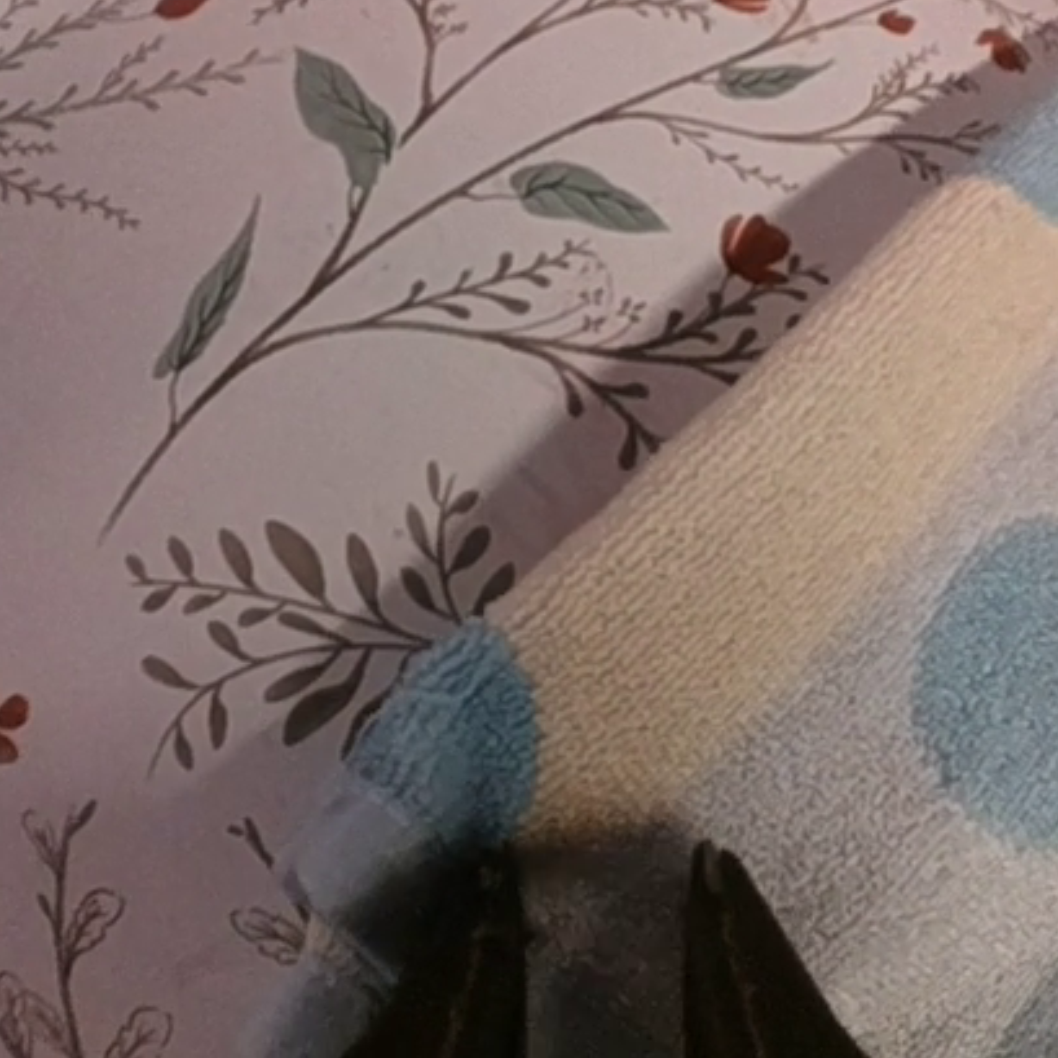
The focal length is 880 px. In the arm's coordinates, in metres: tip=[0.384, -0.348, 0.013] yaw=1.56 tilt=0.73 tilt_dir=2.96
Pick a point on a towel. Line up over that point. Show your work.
Towel: at (989, 624)
Where the gripper would land: (603, 884)
Gap right in the picture ≈ 0.049 m
Gap up in the picture ≈ 0.030 m
Picture right, in the arm's axes = (cos(yaw), sin(yaw)) = (cos(1.56), sin(1.56)) = (0.011, 1.000)
Picture up, in the arm's axes = (-sin(yaw), cos(yaw)) = (-1.000, 0.011)
Move = gap right * picture right + gap up * picture up = 0.049 * (0.011, 1.000) + 0.030 * (-1.000, 0.011) = (-0.029, 0.049) m
New position = tip + move = (0.384, -0.348) + (-0.029, 0.049) = (0.355, -0.299) m
Length of the move = sqrt((-0.029)^2 + 0.049^2) = 0.057 m
Already lined up (within 0.02 m)? 0.057 >= 0.02, so no
